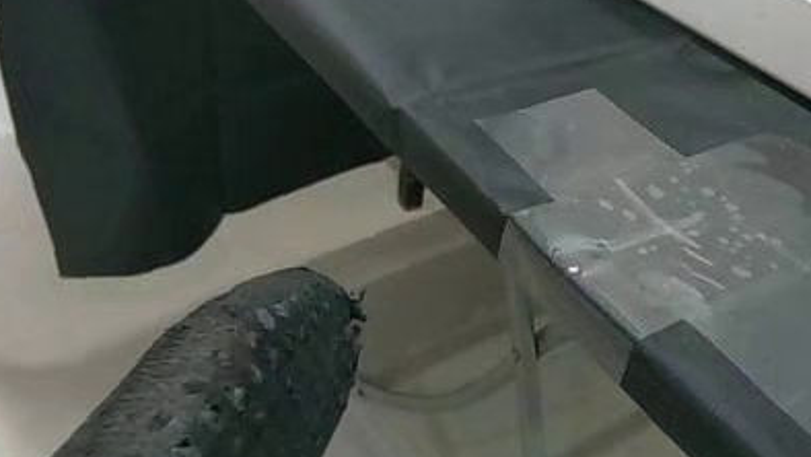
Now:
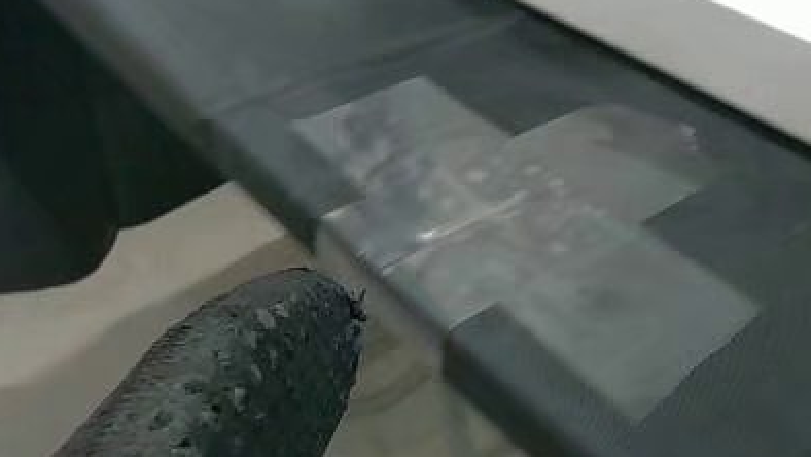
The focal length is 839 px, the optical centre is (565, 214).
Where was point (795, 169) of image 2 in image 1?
out of view
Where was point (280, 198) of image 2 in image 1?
[463, 193]
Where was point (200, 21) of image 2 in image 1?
[382, 14]
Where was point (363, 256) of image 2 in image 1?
[551, 259]
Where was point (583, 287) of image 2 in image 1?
[766, 313]
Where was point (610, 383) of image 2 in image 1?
[800, 412]
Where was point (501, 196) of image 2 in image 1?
[680, 215]
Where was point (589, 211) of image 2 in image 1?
[766, 238]
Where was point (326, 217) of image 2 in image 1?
[512, 217]
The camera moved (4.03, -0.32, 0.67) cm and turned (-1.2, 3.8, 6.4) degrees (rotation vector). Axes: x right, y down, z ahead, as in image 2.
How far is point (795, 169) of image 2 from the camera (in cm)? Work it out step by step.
In image 1: out of view, so can't triangulate
Estimated depth ≈ 31.0 cm
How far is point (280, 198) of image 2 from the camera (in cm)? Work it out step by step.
In image 1: (463, 193)
Lens distortion: small
Corrected for the turn = (463, 193) rotated by (1.2, -3.8, -6.4) degrees = (403, 190)
Disparity in x = 403 − 280 = 123 px
Pixels from centre = 403 − 565 = -162 px
Depth = (focal length × move right − pixels from centre × move ahead) ÷ disparity = (839 × 4.03 − (-162) × 0.67) ÷ 123 = (3381.17 − (-108.54)) ÷ 123 = 3489.71 ÷ 123 = 28.4 cm
